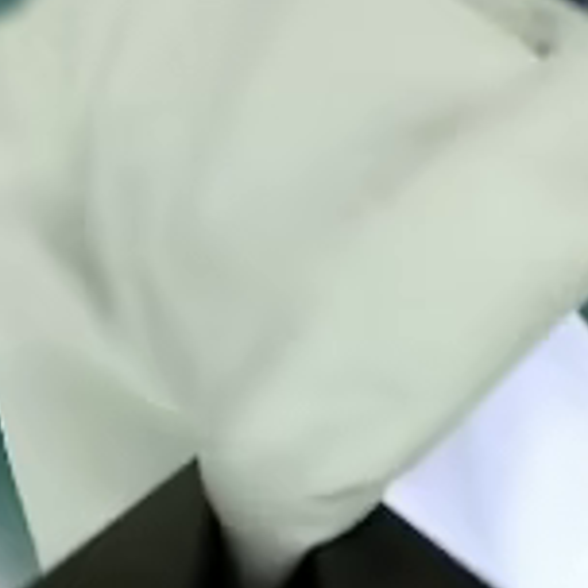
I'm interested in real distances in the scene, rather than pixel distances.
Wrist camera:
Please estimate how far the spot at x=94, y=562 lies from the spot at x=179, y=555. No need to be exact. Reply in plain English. The vector from the spot at x=94, y=562 to the spot at x=179, y=555 has a length of 12 mm.
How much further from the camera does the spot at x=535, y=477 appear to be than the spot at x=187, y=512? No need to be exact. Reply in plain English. The difference in camera distance, the spot at x=535, y=477 minus the spot at x=187, y=512, is 282 mm.
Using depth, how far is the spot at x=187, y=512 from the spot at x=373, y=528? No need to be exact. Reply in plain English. Measured point to point, the spot at x=187, y=512 and the spot at x=373, y=528 are 27 mm apart.
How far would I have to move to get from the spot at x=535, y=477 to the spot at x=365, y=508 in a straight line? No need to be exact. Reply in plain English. A straight line from the spot at x=535, y=477 to the spot at x=365, y=508 would be 302 mm long.
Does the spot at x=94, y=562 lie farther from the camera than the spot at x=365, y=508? No
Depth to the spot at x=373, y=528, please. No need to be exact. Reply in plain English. The depth of the spot at x=373, y=528 is 124 mm.
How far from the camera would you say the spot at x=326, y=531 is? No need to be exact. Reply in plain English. The camera's distance to the spot at x=326, y=531 comes out to 125 mm.
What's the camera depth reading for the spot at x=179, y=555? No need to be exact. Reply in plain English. In this image, the depth of the spot at x=179, y=555 is roughly 117 mm.
